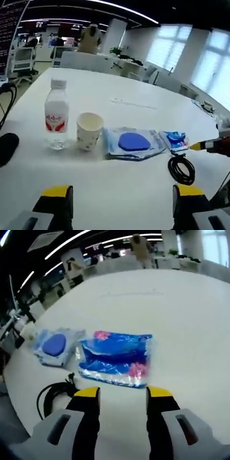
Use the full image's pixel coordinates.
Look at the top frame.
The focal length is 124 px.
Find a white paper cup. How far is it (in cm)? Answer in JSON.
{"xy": [89, 131], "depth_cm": 25.6}
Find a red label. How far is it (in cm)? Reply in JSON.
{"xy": [56, 115], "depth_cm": 21.6}
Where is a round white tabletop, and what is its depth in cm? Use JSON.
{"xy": [125, 192], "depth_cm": 25.1}
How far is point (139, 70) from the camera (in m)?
3.159
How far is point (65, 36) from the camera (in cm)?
216.1
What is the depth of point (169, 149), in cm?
42.3
